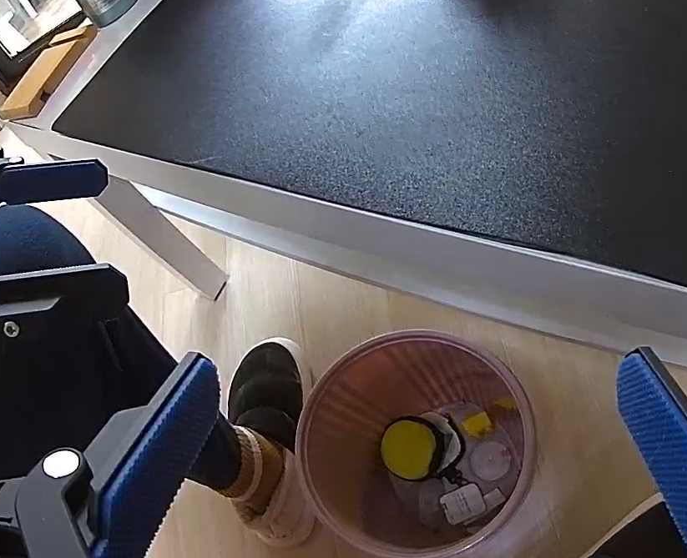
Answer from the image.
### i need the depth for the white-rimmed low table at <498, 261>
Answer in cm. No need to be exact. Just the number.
21

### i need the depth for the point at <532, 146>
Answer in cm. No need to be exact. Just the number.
22

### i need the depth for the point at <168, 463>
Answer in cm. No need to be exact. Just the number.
9

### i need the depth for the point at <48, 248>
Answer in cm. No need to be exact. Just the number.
32

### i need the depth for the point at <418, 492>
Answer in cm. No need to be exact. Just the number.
57

